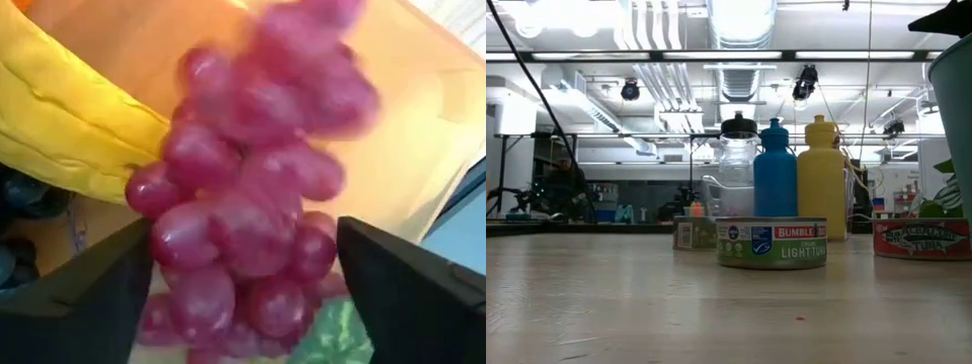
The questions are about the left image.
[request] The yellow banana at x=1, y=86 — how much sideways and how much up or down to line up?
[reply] 6.0 centimetres to the left, 4.5 centimetres up.
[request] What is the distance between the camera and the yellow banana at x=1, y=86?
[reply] Around 8.3 centimetres.
